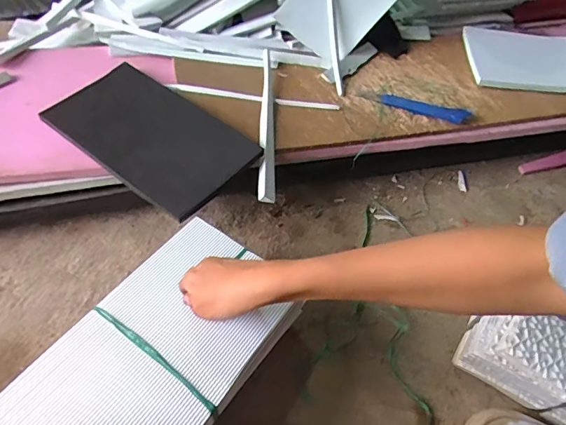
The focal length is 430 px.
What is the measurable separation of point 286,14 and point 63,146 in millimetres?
424

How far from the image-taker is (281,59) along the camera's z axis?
2.381 ft

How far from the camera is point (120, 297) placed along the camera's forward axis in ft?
1.426

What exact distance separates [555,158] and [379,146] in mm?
355

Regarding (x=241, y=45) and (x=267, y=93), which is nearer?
(x=267, y=93)

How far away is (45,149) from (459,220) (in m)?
0.610

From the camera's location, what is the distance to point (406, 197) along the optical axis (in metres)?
0.697

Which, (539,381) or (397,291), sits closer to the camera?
(397,291)

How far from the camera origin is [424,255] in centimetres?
30.7

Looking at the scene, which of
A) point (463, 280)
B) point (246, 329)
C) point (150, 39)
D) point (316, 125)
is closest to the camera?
point (463, 280)

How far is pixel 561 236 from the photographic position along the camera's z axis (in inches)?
10.53

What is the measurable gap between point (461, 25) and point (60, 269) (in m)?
0.815

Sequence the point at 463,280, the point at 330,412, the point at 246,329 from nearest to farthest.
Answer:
the point at 463,280 < the point at 246,329 < the point at 330,412

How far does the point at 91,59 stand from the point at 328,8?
1.295 ft

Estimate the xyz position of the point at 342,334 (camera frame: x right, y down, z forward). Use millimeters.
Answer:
(75, 156, 553)

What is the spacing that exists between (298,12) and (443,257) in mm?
568

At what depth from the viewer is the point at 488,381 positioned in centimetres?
52.9

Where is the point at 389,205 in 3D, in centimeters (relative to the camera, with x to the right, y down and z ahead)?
(16.8, -1.0, 68.3)

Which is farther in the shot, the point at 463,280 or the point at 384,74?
the point at 384,74

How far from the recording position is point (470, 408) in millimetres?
522

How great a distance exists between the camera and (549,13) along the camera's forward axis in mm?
920

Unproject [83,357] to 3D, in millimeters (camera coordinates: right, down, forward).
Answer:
(-182, 132, 396)

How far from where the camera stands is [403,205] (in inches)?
27.14
